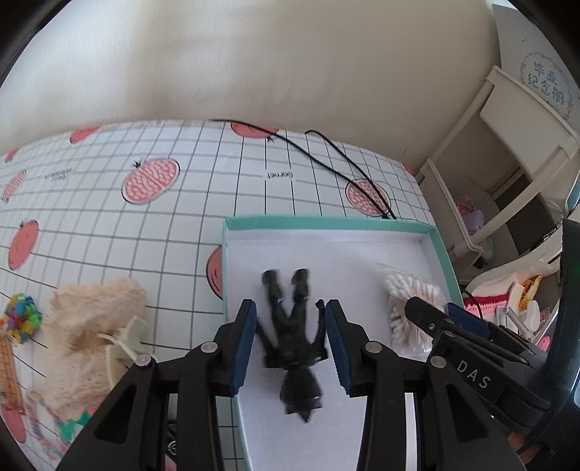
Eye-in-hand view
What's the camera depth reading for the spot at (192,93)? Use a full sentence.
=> The range from the camera to the spot at (192,93) is 10.3 inches.
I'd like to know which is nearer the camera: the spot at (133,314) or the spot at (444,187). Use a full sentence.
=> Between the spot at (133,314) and the spot at (444,187), the lens is nearest to the spot at (133,314).
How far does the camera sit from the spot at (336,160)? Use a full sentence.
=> The distance between the lens and the spot at (336,160) is 11.0 inches.
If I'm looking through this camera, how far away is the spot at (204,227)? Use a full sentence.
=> The camera sees the spot at (204,227) at a depth of 7.3 inches.
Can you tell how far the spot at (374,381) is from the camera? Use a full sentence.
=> In this image, the depth of the spot at (374,381) is roughly 2.5 inches.
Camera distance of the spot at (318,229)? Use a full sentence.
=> The distance from the camera to the spot at (318,229) is 7.5 inches.
